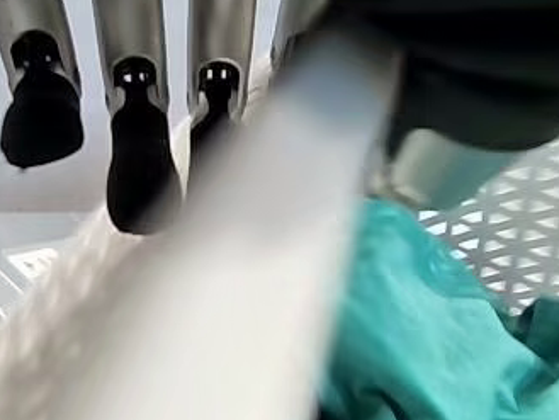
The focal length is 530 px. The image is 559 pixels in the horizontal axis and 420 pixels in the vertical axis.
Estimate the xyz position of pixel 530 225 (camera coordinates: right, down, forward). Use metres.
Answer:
(0.107, 0.006, 0.256)

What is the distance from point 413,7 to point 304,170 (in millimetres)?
34

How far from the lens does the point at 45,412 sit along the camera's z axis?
13.7 centimetres

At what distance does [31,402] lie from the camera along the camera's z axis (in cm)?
14.3

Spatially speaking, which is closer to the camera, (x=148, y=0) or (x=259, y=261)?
(x=259, y=261)

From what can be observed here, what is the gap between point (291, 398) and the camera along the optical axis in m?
0.100

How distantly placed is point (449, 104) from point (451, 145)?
1.7 cm

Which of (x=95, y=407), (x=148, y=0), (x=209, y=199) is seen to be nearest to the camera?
(x=95, y=407)

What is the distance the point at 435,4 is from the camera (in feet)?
0.294

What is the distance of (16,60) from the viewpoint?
111 mm

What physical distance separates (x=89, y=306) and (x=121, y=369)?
6.6 cm

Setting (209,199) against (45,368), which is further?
(45,368)

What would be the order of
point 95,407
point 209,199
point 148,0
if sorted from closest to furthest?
point 95,407 < point 209,199 < point 148,0

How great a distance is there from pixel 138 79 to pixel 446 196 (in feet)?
0.289

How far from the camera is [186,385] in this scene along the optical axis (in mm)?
84

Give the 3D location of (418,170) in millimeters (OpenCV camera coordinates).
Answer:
(34, -10, 141)

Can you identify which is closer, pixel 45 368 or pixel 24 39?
pixel 24 39

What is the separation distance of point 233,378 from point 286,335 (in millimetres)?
14

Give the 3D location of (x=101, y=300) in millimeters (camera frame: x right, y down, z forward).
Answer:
(-49, 25, 143)

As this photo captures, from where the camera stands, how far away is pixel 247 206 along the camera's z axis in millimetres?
102

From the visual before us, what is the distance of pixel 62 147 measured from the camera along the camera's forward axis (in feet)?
0.457

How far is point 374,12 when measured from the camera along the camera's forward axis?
0.098m
